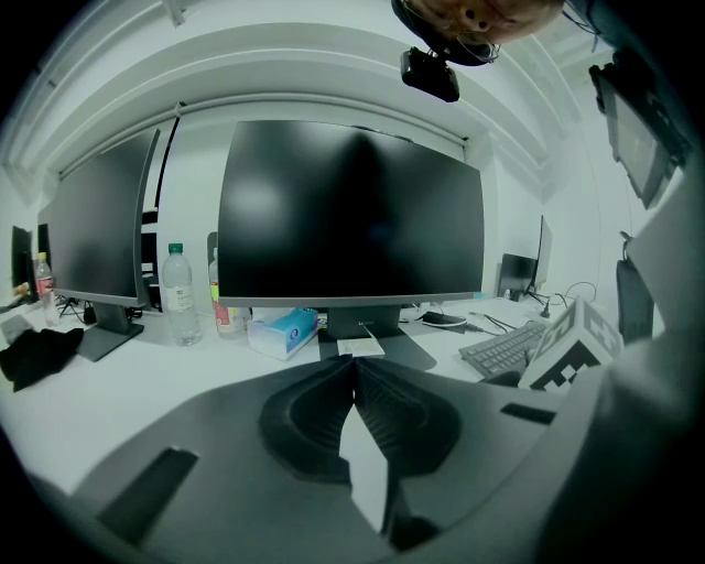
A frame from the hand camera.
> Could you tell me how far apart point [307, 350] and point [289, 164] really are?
~33.8 cm
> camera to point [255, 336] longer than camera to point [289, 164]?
yes
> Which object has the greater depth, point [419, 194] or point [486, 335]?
point [486, 335]
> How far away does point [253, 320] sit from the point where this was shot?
~29.6 cm
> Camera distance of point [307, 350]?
~31.6 cm
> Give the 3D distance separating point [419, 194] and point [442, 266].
~14.3 cm
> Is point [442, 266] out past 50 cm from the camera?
no
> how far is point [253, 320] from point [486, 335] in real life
~57.9 cm
